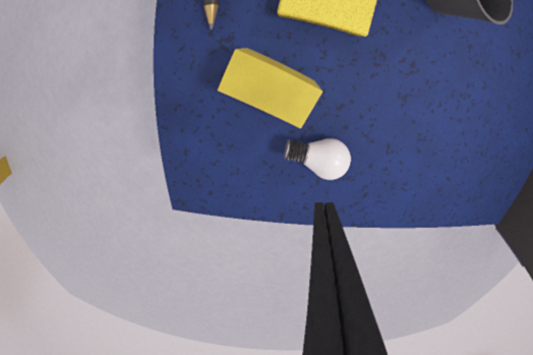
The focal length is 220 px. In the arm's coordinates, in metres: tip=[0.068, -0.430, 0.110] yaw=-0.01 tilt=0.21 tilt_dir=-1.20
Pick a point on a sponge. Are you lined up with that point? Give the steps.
Sponge: at (331, 8)
Spot straight below the gripper: (303, 122)
Error right in the image: about 0.030 m
Error up in the image: about 0.114 m
Image right, in the arm's axes = (cos(yaw), sin(yaw)) = (cos(-0.01), sin(-0.01)) = (1.000, -0.010)
Image up, in the arm's axes = (-sin(yaw), cos(yaw)) = (0.010, 1.000)
Move = error right * image right + error up * image up = 0.030 * (1.000, -0.010) + 0.114 * (0.010, 1.000) = (0.031, 0.114) m
Goal = tip + move = (0.068, -0.430) + (0.031, 0.114) = (0.099, -0.316) m
Length of the move = sqrt(0.031^2 + 0.114^2) = 0.118 m
Lined up (within 0.02 m)? 0.118 >= 0.02, so no
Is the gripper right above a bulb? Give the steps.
Bulb: at (320, 157)
Spot straight below the gripper: (303, 122)
Error right in the image: about 0.023 m
Error up in the image: about -0.051 m
Image right, in the arm's axes = (cos(yaw), sin(yaw)) = (cos(-0.01), sin(-0.01)) = (1.000, -0.010)
Image up, in the arm's axes = (-sin(yaw), cos(yaw)) = (0.010, 1.000)
Move = error right * image right + error up * image up = 0.023 * (1.000, -0.010) + (-0.051) * (0.010, 1.000) = (0.022, -0.051) m
Goal = tip + move = (0.068, -0.430) + (0.022, -0.051) = (0.090, -0.481) m
Length of the move = sqrt(0.022^2 + (-0.051)^2) = 0.056 m
Lined up (within 0.02 m)? 0.056 >= 0.02, so no
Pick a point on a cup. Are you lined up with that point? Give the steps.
Cup: at (471, 4)
Spot straight below the gripper: (303, 122)
Error right in the image: about 0.158 m
Error up in the image: about 0.142 m
Image right, in the arm's axes = (cos(yaw), sin(yaw)) = (cos(-0.01), sin(-0.01)) = (1.000, -0.010)
Image up, in the arm's axes = (-sin(yaw), cos(yaw)) = (0.010, 1.000)
Move = error right * image right + error up * image up = 0.158 * (1.000, -0.010) + 0.142 * (0.010, 1.000) = (0.159, 0.140) m
Goal = tip + move = (0.068, -0.430) + (0.159, 0.140) = (0.227, -0.290) m
Length of the move = sqrt(0.159^2 + 0.140^2) = 0.212 m
Lined up (within 0.02 m)? 0.212 >= 0.02, so no
